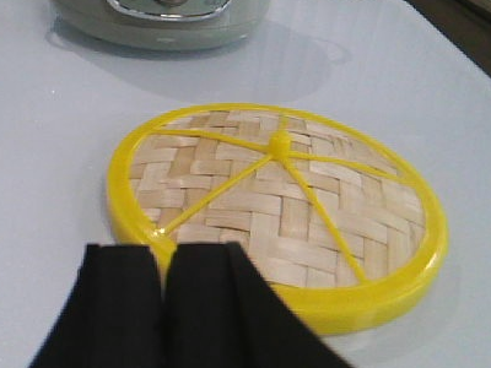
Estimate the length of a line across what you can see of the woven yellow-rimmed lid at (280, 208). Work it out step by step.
True size ≈ 21.3 cm
Endpoints: (120, 145), (437, 270)
Size in pixels = sqrt((437 - 120)^2 + (270 - 145)^2) = 341 px
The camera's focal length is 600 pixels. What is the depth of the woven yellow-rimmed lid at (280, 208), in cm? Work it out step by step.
Distance from the camera = focal length * true size / size in pixels = 600 * 21.3 / 341 = 37.5 cm
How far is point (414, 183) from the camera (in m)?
0.419
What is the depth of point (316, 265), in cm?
33.1
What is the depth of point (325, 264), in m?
0.332
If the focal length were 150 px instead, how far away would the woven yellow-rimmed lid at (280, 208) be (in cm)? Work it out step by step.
Distance from the camera = focal length * true size / size in pixels = 150 * 21.3 / 341 = 9.4 cm
